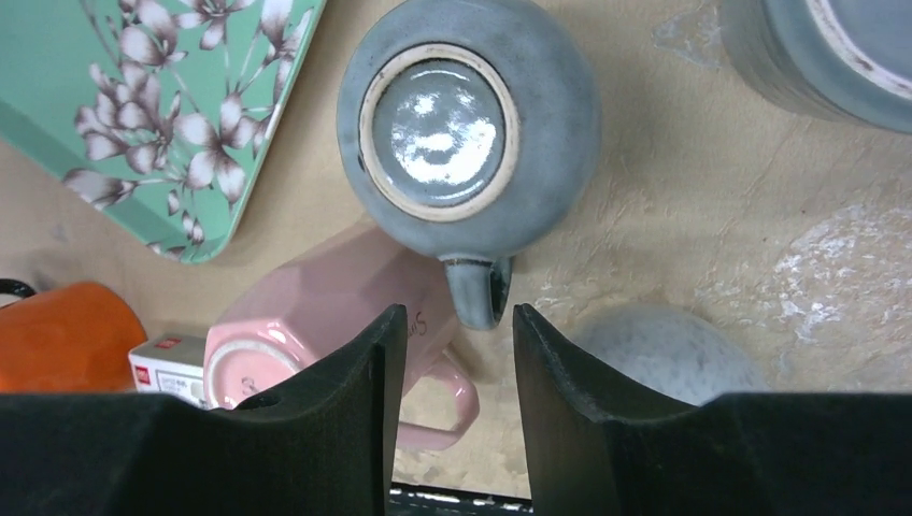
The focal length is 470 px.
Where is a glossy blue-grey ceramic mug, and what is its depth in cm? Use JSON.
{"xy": [470, 104], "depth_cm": 13.7}
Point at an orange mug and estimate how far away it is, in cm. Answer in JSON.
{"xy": [71, 330], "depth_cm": 29.7}
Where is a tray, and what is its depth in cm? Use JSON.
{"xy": [146, 81], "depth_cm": 26.5}
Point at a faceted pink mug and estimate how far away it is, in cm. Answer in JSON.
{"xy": [309, 306], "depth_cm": 16.4}
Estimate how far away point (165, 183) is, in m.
0.284
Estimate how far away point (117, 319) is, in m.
0.321
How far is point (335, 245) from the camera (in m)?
0.208
